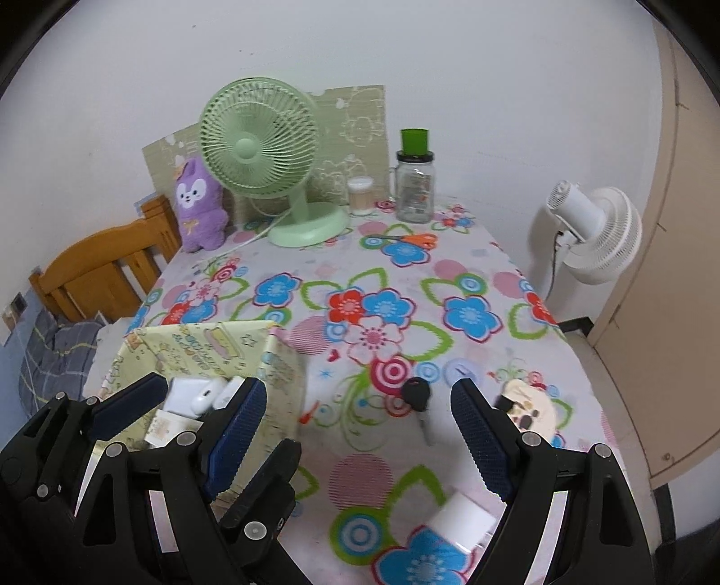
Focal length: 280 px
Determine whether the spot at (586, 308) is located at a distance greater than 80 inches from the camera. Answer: no
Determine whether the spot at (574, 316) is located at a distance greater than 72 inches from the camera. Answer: no
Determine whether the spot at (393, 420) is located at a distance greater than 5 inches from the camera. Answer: yes
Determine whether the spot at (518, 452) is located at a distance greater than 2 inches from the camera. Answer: yes
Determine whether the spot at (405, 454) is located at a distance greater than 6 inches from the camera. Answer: yes
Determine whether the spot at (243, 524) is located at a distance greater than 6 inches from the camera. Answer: no
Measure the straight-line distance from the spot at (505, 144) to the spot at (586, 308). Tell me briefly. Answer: distance from the spot at (505, 144) to the spot at (586, 308) is roughly 37.7 inches
